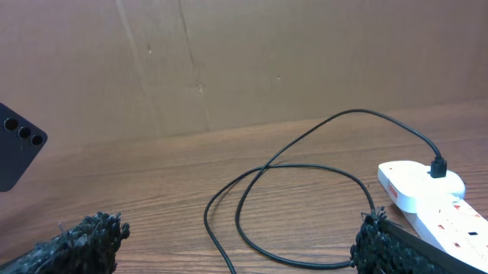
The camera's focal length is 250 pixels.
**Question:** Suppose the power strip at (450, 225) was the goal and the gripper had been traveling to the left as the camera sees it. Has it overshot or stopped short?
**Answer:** overshot

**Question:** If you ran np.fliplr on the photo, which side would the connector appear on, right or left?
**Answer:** left

